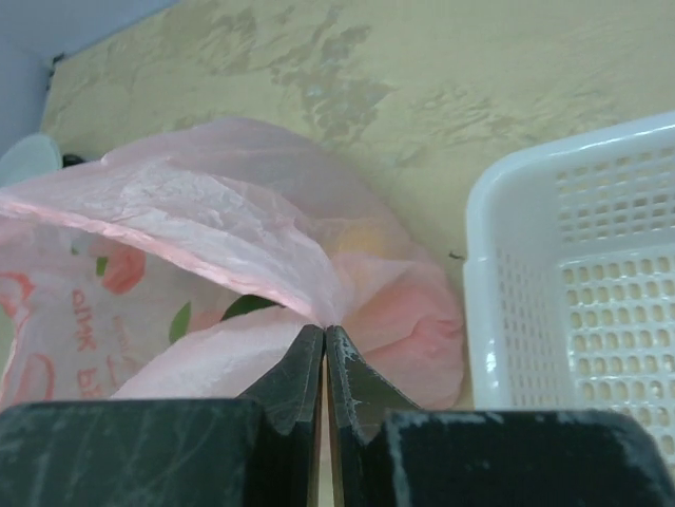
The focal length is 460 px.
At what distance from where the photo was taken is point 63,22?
0.759 meters

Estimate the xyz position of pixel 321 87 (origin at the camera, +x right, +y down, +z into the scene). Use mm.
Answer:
(-18, -178, 494)

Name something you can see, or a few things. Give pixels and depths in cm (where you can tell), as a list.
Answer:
- pink film (194, 211)
- white perforated basket (636, 275): 30.6 cm

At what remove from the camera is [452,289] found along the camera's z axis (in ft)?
1.191

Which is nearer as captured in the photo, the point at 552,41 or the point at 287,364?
the point at 287,364

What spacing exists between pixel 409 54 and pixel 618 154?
0.865 ft

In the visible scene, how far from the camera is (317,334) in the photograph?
0.132m

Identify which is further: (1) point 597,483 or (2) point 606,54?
(2) point 606,54

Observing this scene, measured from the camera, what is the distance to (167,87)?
62.5 centimetres

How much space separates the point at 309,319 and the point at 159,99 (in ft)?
1.878

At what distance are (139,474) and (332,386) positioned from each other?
0.216 feet

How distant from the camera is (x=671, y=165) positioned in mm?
247

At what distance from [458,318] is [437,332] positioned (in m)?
0.027

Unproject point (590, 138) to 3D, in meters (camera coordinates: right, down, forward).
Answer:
(0.137, -0.062, 0.249)

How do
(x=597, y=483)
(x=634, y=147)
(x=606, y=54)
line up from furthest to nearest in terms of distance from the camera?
(x=606, y=54)
(x=634, y=147)
(x=597, y=483)

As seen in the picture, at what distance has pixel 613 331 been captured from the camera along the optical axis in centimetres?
30.3

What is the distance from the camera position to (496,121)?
391 mm

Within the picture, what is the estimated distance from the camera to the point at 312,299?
159 millimetres
